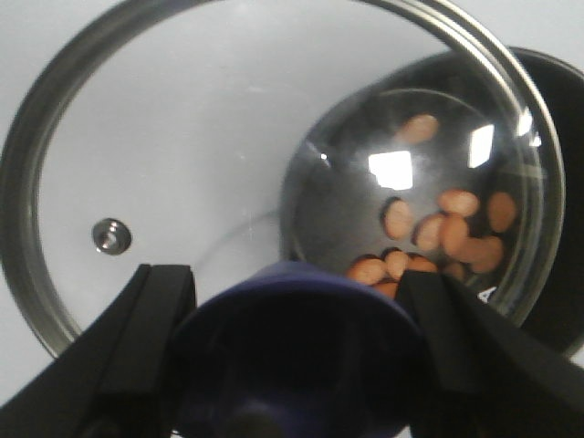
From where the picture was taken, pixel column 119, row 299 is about 9.6 cm away.
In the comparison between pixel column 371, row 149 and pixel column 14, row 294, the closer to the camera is pixel column 14, row 294.
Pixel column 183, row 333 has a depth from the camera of 9.1 cm.
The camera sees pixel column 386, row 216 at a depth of 27.4 cm.
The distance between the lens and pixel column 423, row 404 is 9.0 cm.
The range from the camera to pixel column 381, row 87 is 24.8 cm.
